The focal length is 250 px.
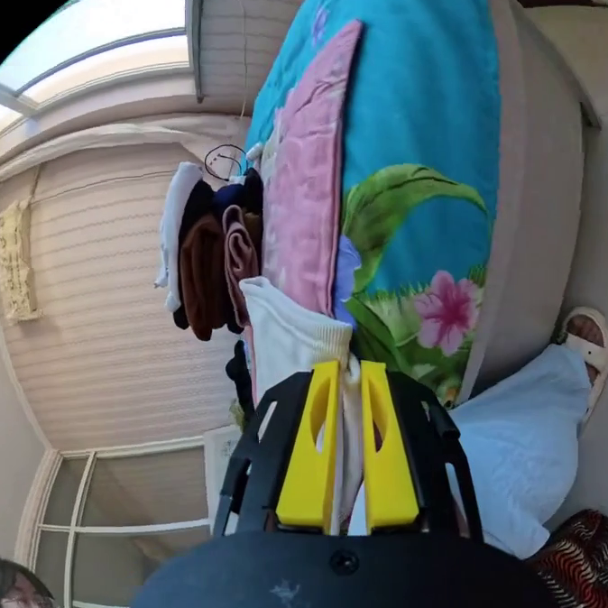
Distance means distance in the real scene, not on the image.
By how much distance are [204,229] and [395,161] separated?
0.429 m

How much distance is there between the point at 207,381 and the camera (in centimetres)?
238.8

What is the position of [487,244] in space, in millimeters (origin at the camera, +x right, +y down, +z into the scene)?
(142, -55, 168)

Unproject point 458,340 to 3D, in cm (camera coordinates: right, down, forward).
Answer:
(13.2, 2.7, 19.0)

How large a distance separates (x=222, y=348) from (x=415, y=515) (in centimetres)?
253.2

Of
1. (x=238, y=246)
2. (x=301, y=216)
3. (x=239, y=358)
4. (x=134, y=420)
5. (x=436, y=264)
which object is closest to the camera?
(x=436, y=264)

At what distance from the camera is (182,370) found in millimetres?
2268

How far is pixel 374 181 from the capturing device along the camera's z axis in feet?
0.564

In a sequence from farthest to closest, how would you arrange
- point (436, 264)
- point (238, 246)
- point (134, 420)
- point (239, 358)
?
point (134, 420) → point (239, 358) → point (238, 246) → point (436, 264)

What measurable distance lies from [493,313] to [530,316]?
132mm

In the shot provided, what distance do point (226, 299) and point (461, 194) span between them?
52.7cm

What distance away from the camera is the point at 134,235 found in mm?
1721

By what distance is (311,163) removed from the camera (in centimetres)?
21.0

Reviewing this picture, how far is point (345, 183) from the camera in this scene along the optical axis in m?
0.189

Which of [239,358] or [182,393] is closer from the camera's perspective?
[239,358]

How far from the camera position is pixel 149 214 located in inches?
67.90

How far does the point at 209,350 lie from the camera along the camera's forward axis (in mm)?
2359

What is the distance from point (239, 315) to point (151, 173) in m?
1.762

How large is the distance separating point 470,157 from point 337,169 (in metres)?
0.100

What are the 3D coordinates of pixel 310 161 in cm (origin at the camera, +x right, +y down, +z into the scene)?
(0.2, -12.6, 21.1)

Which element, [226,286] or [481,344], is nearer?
[481,344]

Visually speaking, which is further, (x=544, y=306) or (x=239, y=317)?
(x=239, y=317)

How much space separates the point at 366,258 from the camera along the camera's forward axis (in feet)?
0.620
